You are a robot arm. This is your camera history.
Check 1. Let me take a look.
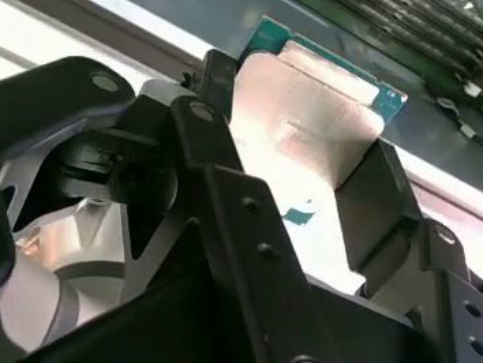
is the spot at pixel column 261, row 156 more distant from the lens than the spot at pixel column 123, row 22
Nope.
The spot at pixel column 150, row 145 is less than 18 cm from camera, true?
Yep.
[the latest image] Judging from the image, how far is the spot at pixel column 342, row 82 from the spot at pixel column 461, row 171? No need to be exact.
17 cm.
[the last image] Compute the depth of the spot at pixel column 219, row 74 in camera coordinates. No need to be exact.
13 cm.
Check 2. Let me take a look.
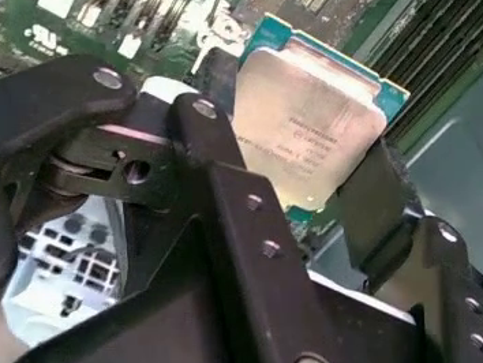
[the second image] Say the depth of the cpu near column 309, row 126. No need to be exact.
14 cm.
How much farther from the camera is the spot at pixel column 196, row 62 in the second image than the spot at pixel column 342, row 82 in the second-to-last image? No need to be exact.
12 cm.
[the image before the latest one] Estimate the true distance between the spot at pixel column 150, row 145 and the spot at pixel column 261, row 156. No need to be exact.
5 cm.
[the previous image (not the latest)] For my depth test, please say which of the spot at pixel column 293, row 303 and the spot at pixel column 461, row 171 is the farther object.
The spot at pixel column 461, row 171.
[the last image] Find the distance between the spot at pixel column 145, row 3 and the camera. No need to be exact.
24 cm.
